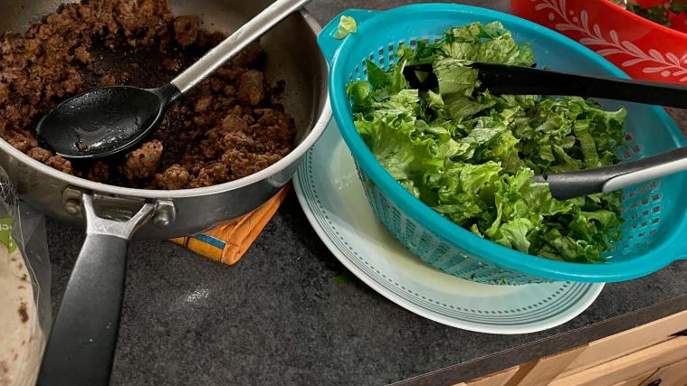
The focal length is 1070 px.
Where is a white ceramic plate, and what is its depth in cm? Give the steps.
Location: (411, 273)
Endpoints: (294, 181), (549, 327)
Size in pixels = sqrt((549 - 294)^2 + (327 - 181)^2) = 294 px
True size ≈ 20.3 cm
Distance = focal length * true size / size in pixels = 1070 * 20.3 / 294 = 73.9 cm
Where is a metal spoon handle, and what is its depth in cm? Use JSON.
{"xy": [281, 11], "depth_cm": 77.6}
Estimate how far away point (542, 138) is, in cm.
74.8
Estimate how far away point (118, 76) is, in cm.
82.5
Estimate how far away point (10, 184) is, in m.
0.667
